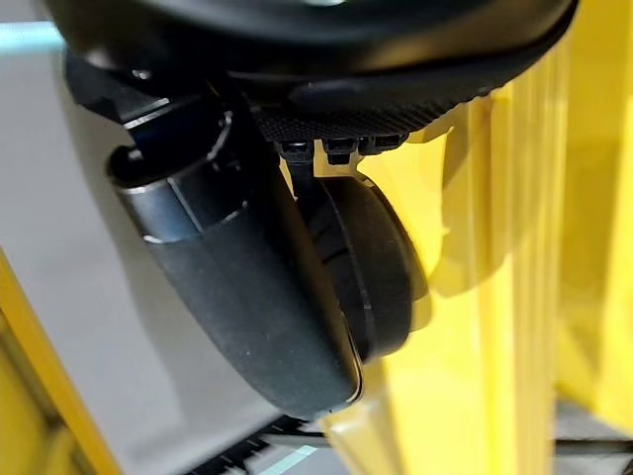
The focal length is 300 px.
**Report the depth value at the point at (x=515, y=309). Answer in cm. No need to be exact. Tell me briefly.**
Seen from the camera, the point at (x=515, y=309) lies at a depth of 14 centimetres.

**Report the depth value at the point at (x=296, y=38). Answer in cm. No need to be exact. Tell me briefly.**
Seen from the camera, the point at (x=296, y=38) lies at a depth of 4 centimetres.

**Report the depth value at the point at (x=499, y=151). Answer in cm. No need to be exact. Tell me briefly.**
Seen from the camera, the point at (x=499, y=151) lies at a depth of 12 centimetres.

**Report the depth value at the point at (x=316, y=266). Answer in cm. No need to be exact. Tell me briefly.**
Seen from the camera, the point at (x=316, y=266) lies at a depth of 7 centimetres.

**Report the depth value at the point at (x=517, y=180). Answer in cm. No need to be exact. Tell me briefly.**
Seen from the camera, the point at (x=517, y=180) lies at a depth of 13 centimetres.

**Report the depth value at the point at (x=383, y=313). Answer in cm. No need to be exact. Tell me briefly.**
Seen from the camera, the point at (x=383, y=313) lies at a depth of 13 centimetres.

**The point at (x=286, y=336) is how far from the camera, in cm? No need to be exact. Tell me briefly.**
In camera coordinates, the point at (x=286, y=336) has a depth of 7 centimetres.

